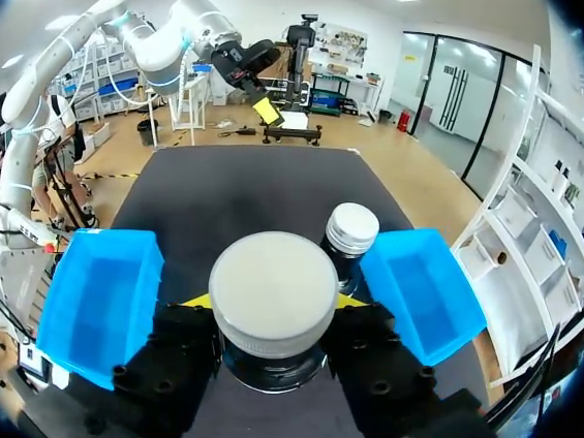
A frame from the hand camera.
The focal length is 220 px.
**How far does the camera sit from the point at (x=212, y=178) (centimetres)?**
50.2 centimetres

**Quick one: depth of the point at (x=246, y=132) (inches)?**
99.3 inches

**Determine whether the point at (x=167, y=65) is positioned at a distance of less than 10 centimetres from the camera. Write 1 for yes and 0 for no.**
0

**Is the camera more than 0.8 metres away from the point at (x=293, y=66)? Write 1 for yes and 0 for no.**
1

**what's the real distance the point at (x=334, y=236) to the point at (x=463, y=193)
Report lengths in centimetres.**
321.9 centimetres

